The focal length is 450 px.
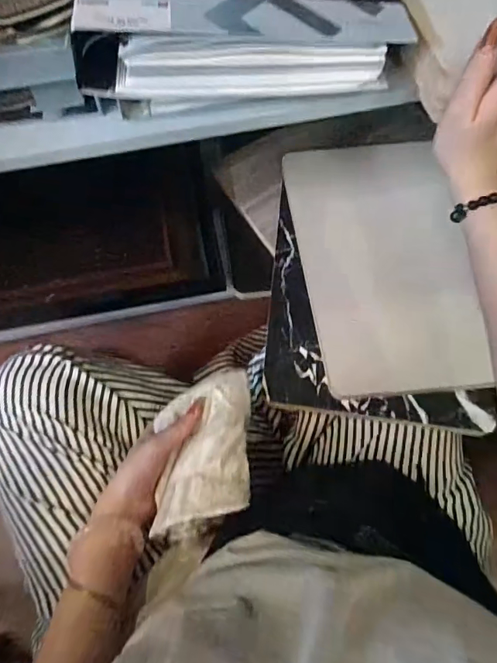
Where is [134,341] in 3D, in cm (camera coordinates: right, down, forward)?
(-17.5, 1.0, 69.9)

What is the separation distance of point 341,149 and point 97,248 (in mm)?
379

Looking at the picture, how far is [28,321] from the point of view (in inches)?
24.14

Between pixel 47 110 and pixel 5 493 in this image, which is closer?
pixel 47 110

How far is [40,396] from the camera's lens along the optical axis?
496mm

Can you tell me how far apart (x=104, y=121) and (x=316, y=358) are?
34.7 centimetres

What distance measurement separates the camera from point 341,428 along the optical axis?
535mm

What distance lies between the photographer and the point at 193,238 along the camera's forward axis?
2.193 feet

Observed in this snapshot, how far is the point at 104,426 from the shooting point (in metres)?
0.505

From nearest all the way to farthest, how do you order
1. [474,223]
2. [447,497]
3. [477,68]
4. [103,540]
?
[477,68] → [474,223] → [103,540] → [447,497]

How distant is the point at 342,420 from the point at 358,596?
0.828 feet

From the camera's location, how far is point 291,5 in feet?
1.012

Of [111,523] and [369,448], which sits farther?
[369,448]

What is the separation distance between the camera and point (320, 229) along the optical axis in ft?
2.001

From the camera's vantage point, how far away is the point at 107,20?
0.925 ft

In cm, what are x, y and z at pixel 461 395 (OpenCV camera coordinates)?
(23.1, 6.3, 53.4)

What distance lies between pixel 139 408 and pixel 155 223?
265 mm

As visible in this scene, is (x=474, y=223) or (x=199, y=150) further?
(x=199, y=150)

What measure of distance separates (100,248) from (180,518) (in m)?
0.353

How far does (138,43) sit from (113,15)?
1.01 inches

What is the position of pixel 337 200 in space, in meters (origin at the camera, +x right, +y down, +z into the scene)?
(0.125, -0.185, 0.615)

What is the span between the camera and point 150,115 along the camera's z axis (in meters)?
0.378

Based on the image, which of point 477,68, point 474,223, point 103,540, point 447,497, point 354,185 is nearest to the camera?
point 477,68
